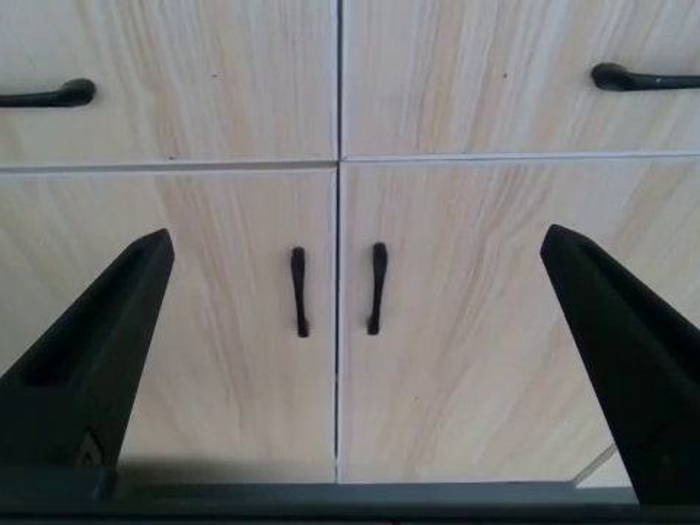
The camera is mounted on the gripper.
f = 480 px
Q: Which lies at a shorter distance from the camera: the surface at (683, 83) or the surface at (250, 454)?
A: The surface at (683, 83)
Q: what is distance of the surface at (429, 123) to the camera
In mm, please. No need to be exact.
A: 334 mm
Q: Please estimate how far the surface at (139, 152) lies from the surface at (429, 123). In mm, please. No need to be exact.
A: 205 mm
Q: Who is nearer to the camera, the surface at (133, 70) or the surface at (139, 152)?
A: The surface at (133, 70)
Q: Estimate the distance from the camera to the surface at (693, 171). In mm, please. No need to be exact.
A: 408 mm
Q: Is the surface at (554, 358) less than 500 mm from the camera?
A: No
